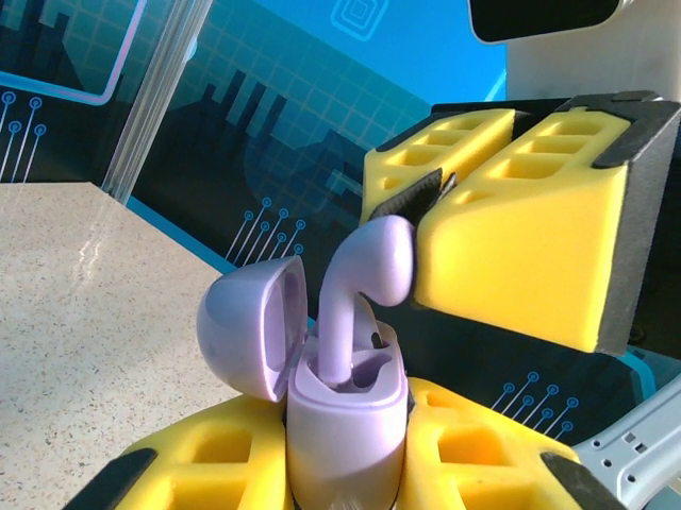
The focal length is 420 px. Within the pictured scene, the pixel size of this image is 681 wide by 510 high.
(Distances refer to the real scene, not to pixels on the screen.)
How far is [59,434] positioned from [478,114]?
0.38 metres

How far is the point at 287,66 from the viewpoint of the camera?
0.69 metres

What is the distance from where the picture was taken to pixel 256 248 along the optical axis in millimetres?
758

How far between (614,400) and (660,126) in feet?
2.39

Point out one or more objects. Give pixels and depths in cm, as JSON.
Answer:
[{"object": "case lid", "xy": [251, 328], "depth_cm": 6.4}, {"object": "charging case", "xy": [346, 425], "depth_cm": 6.1}, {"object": "lavender earbud", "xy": [367, 287], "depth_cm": 6.9}]

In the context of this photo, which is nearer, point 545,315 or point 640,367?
point 545,315

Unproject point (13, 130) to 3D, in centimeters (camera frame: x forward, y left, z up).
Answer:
(56.7, 45.3, 17.2)

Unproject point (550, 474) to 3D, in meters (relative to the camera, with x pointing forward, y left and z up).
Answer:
(0.057, -0.029, -0.031)

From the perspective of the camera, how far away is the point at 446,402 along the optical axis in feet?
0.25

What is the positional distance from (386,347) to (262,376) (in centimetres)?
2.6

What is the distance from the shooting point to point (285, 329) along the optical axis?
0.244ft

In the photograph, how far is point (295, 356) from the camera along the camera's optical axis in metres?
0.08

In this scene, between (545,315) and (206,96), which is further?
(206,96)

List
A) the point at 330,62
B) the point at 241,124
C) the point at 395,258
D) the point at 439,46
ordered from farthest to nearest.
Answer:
1. the point at 241,124
2. the point at 330,62
3. the point at 439,46
4. the point at 395,258

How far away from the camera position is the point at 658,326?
11.3 cm

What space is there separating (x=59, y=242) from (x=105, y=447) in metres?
0.32

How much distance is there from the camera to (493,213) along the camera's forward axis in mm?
69

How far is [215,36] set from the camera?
70.9 cm
